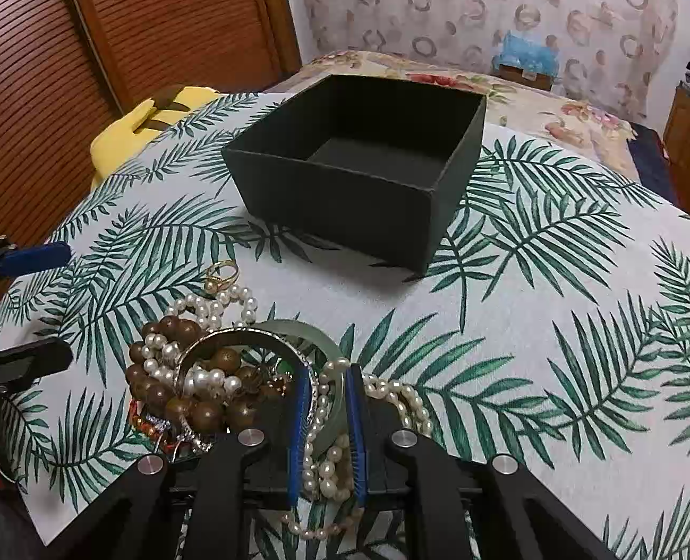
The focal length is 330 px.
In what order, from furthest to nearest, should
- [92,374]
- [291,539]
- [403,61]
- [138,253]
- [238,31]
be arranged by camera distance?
[403,61]
[238,31]
[138,253]
[92,374]
[291,539]

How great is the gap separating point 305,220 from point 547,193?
6.83 inches

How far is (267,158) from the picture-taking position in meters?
0.159

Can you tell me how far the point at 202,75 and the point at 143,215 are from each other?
0.933 meters

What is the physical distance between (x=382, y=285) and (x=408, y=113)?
142 millimetres

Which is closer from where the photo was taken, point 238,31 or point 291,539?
point 291,539

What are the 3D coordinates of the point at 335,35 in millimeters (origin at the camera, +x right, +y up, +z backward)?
(-39, 1666, -1772)

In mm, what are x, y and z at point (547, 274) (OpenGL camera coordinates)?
(116, 4, -162)

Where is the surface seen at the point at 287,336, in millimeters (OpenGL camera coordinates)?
(-27, -27, -152)

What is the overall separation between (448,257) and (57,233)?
1.345 feet

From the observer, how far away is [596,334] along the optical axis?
0.444 feet

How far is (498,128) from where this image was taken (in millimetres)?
256

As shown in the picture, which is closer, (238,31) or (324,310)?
(324,310)

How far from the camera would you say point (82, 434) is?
13.1 centimetres

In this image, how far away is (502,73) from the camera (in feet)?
4.423

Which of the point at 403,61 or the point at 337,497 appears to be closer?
the point at 337,497

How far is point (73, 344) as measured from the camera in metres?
0.173

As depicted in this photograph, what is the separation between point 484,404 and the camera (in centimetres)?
12.7

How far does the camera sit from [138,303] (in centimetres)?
18.7

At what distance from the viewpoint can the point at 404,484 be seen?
2.52 inches

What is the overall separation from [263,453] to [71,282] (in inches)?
10.41

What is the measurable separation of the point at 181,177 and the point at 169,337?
0.194 meters

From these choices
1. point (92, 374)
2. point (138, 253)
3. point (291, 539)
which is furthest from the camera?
point (138, 253)
